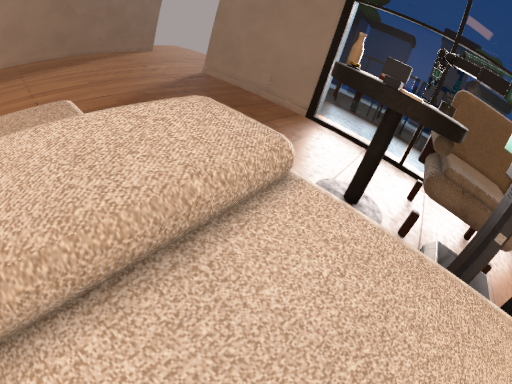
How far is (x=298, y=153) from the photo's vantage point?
6.884ft

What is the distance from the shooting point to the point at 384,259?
0.352 m

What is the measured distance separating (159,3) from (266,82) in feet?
10.478

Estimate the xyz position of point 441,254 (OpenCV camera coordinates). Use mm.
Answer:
(906, 305, 1038)

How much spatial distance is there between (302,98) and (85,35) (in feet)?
12.634

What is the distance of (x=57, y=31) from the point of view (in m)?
2.837

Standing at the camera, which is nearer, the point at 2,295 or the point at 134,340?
the point at 2,295

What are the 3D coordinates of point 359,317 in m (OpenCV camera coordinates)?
(0.117, 0.142, 0.259)

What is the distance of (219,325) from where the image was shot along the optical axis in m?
0.218

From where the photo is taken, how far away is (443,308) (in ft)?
0.957

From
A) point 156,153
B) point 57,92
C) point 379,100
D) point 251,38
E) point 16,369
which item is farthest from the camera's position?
point 251,38

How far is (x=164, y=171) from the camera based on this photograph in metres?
0.266

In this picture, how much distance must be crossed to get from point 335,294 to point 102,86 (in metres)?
2.968

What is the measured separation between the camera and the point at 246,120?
45.0cm

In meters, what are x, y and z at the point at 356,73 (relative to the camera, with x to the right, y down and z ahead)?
(0.448, -0.529, 1.033)

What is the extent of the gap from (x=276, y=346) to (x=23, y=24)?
4912 mm

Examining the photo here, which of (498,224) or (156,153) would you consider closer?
(156,153)

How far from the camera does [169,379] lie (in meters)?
0.164

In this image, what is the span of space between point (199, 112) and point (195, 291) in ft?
0.986

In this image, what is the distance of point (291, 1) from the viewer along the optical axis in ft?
8.460

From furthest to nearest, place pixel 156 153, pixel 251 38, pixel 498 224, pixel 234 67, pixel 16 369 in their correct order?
pixel 234 67
pixel 251 38
pixel 498 224
pixel 156 153
pixel 16 369

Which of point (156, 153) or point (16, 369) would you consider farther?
point (156, 153)

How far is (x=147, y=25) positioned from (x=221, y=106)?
17.220 ft
